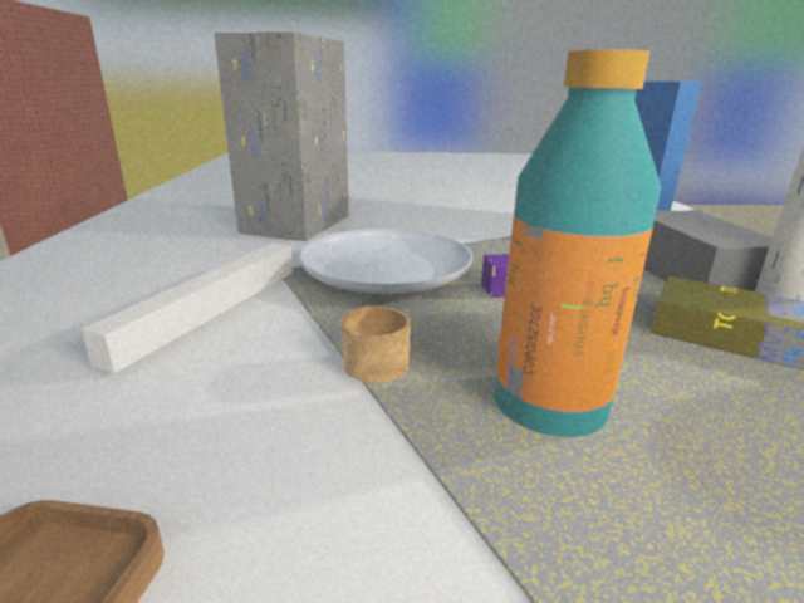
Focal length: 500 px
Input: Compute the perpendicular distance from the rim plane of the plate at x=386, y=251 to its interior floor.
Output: 0.016m
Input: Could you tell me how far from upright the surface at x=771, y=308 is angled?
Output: 90°
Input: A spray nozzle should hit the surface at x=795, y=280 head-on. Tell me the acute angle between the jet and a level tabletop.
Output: 0°
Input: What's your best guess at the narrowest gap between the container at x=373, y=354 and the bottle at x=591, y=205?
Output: 0.051m
